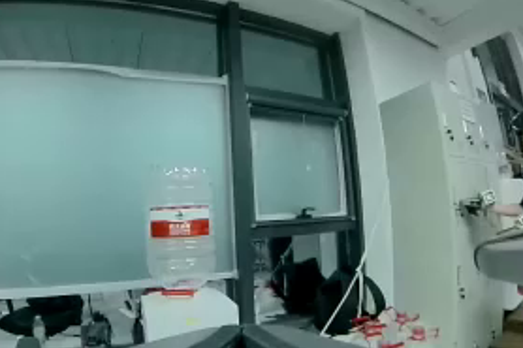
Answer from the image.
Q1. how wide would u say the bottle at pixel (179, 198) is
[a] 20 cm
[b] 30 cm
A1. a

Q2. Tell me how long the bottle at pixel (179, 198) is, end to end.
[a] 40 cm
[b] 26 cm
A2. a

